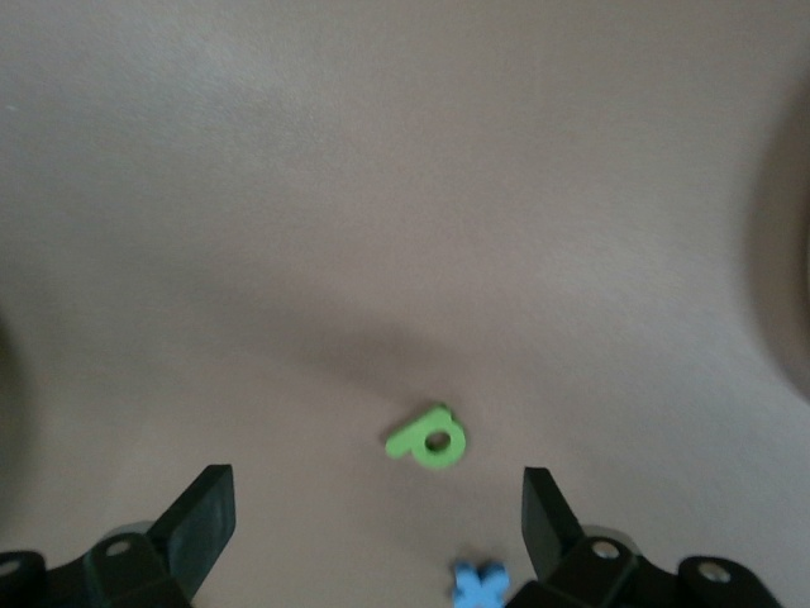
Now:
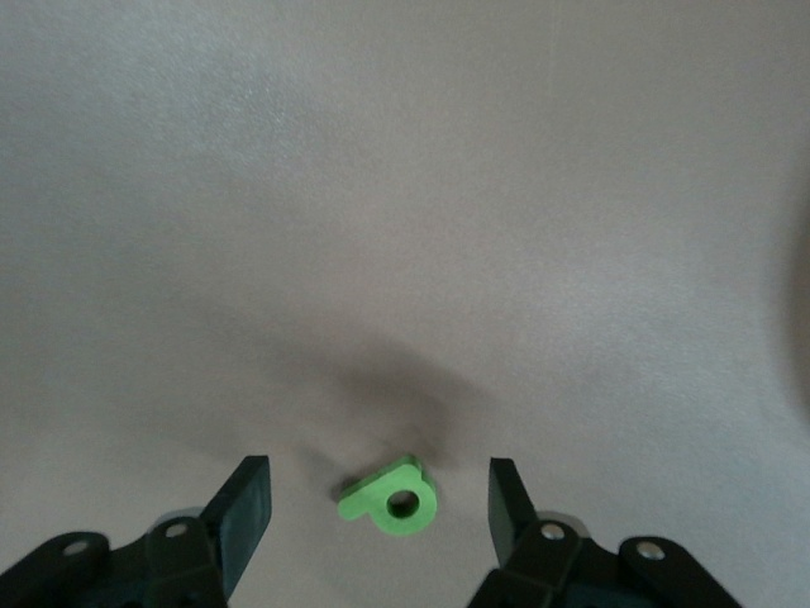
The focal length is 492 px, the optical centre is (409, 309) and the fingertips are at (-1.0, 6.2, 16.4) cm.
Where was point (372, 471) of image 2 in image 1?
[410, 416]
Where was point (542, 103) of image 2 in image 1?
[532, 111]
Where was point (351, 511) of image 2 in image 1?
[396, 449]
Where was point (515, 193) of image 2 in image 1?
[514, 185]
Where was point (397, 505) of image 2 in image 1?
[433, 442]
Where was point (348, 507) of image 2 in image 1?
[393, 445]
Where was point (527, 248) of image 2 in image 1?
[526, 230]
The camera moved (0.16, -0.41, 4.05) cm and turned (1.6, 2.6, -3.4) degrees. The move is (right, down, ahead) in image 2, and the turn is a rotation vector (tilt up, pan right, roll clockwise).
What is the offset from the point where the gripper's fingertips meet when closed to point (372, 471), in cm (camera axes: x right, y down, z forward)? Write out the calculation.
Match in image 1: (410, 416)
Lens distortion: small
Without the rotation = (410, 416) rotated by (-1.6, -2.6, 3.4) degrees = (381, 430)
Parallax in y = 430 - 471 = -41 px
Pixels from centre = 430 - 309 = 121 px
Depth = (focal length · move down - pixels from centre · move ahead) / parallax = (492 · (-0.41) - 121 · 4.05) / (-41) = (-201.72 - 490.05) / (-41) = -691.77 / (-41) = 16.9 cm
Right of the camera = (x - centre x) · depth / focal length = (372 - 409) · 16.9 / 492 = -1.3 cm
Down from the camera = (y - centre y) · depth / focal length = (471 - 309) · 16.9 / 492 = 5.6 cm
From the fingertips = (right, down, depth) - fingertips = (-1.3, 5.6, 16.9) - (-1.0, 6.2, 16.4) = (-0.3, -0.6, 0.5) cm
Is that point where the fingertips would close? maybe
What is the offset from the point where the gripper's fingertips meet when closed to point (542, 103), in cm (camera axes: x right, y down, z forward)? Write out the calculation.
Match in image 1: (532, 111)
Lens distortion: small
Without the rotation = (532, 111) rotated by (-1.6, -2.6, 3.4) degrees = (518, 136)
Parallax in y = 136 - 103 = 33 px
Pixels from centre = 136 - 309 = -173 px
Depth = (focal length · move down - pixels from centre · move ahead) / parallax = (492 · (-0.41) - (-173) · 4.05) / 33 = (-201.72 - (-700.65)) / 33 = 498.93 / 33 = 15.1 cm
Right of the camera = (x - centre x) · depth / focal length = (542 - 409) · 15.1 / 492 = 4.1 cm
Down from the camera = (y - centre y) · depth / focal length = (103 - 309) · 15.1 / 492 = -6.3 cm
From the fingertips = (right, down, depth) - fingertips = (4.1, -6.3, 15.1) - (-1.0, 6.2, 16.4) = (5.1, -12.5, -1.3) cm
Is that point where the fingertips would close? no
